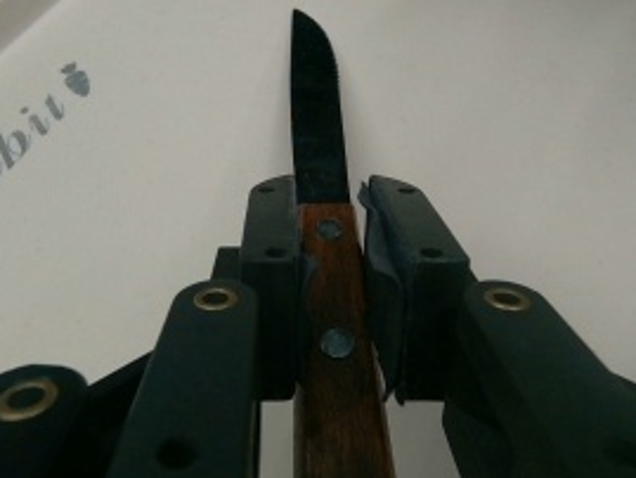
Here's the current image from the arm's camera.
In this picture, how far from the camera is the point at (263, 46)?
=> Around 0.184 metres.
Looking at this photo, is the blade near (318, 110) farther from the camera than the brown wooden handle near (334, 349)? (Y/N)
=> Y
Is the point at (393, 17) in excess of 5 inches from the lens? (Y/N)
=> Y
